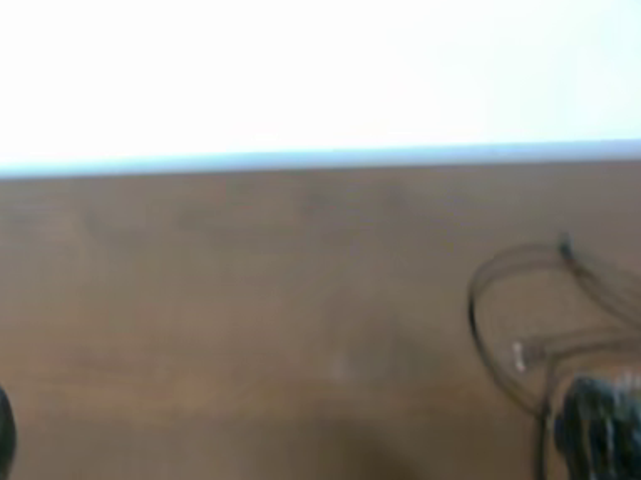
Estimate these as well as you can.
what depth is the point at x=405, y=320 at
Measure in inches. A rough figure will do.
about 18 inches
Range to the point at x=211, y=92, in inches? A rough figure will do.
about 23 inches
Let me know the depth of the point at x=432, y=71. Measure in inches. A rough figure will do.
about 23 inches
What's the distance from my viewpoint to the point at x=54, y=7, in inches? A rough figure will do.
about 21 inches
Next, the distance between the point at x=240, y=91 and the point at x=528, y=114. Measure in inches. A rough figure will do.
about 13 inches
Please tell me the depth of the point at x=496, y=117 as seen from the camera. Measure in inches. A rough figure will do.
about 25 inches
